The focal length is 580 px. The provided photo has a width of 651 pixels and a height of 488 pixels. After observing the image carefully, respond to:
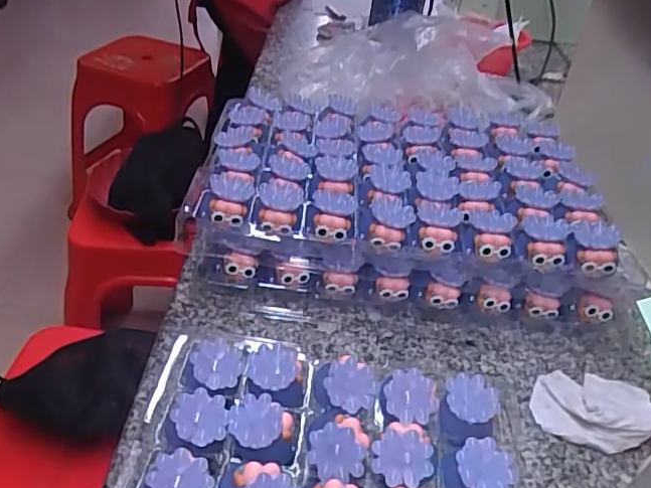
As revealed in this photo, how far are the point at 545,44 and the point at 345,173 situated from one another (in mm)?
1351

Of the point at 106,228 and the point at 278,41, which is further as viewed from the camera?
the point at 278,41

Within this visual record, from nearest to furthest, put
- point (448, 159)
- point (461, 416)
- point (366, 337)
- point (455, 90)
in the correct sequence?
1. point (461, 416)
2. point (366, 337)
3. point (448, 159)
4. point (455, 90)

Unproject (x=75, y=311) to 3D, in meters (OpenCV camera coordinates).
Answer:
(-0.487, 0.131, 1.116)

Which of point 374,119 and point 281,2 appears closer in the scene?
point 374,119

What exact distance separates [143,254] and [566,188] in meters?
0.715

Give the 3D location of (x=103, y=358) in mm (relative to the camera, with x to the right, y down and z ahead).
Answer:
(-270, 139, 695)

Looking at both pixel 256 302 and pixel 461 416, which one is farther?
pixel 256 302

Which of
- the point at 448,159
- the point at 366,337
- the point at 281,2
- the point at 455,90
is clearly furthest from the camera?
the point at 281,2

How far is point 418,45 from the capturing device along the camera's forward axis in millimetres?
886

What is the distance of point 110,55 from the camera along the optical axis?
197.7 centimetres

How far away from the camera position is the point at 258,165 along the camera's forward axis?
56.5cm

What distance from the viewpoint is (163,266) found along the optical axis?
104.1 cm

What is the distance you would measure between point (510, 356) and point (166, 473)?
13.06 inches

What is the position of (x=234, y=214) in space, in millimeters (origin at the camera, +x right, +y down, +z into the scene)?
(-79, -25, 505)

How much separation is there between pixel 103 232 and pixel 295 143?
1.913ft

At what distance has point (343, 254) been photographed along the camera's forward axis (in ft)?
1.668

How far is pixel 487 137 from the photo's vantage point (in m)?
0.699

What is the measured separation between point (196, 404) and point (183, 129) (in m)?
0.981

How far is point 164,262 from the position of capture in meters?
1.037

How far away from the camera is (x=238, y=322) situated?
0.519m

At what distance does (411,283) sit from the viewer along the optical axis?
539 millimetres

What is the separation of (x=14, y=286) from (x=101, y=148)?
1.981 feet
